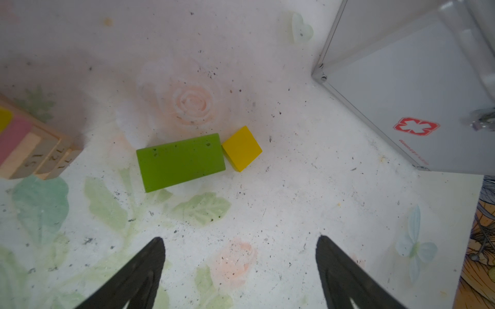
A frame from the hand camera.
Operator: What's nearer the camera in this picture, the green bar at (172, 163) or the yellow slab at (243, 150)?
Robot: The green bar
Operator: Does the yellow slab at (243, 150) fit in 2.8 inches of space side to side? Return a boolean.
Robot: True
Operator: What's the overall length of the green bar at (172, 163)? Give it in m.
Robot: 0.059 meters
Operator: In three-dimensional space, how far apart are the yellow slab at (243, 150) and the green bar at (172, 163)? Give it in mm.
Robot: 64 millimeters
